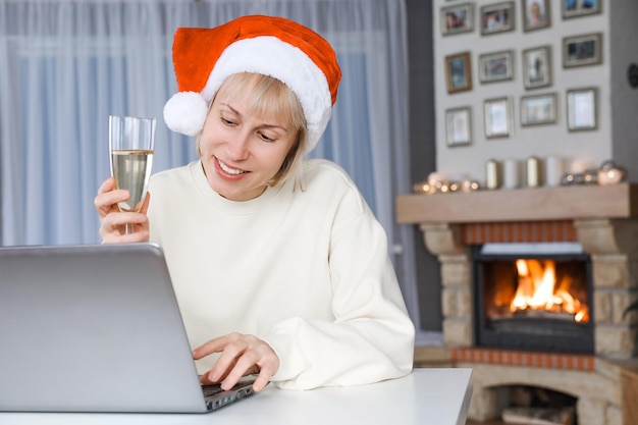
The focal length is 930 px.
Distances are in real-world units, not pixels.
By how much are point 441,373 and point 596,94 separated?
329 centimetres

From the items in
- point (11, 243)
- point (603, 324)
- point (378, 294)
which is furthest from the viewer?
point (11, 243)

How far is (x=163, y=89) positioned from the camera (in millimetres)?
5184

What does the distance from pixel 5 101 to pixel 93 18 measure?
26.2 inches

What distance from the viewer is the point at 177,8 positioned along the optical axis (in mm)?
5188

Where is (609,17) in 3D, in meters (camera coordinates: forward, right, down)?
(4.36, 1.37, -0.92)

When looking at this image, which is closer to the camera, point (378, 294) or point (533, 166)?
point (378, 294)

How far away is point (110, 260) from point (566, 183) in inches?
142

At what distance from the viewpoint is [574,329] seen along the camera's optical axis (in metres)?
4.45

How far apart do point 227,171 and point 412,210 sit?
10.8ft

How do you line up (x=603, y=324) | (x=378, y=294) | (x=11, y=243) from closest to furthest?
(x=378, y=294) → (x=603, y=324) → (x=11, y=243)

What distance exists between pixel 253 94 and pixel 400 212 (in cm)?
334

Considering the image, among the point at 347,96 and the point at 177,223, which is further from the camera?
the point at 347,96

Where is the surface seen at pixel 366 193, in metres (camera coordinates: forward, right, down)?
(5.20, 0.27, -0.11)

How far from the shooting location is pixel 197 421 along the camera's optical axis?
108 cm

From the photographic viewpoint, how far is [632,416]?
3.92 meters

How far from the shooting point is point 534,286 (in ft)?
15.3

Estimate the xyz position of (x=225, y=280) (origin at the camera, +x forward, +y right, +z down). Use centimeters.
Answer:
(163, -16, 12)

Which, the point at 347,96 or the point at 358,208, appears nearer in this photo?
the point at 358,208

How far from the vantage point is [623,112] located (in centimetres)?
443

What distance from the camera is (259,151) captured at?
1.55 m

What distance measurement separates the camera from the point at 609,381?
4.18 meters

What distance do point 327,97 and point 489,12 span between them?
3328 millimetres
